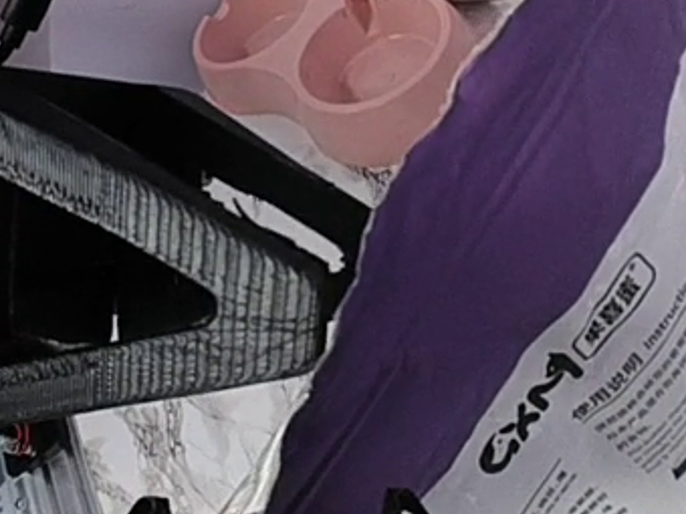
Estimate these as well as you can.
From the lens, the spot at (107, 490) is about 479 mm away.
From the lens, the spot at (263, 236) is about 94 mm away.
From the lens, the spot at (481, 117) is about 111 mm away.
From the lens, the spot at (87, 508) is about 478 mm away.
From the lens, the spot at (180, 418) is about 485 mm away.
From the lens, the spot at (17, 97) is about 95 mm away.
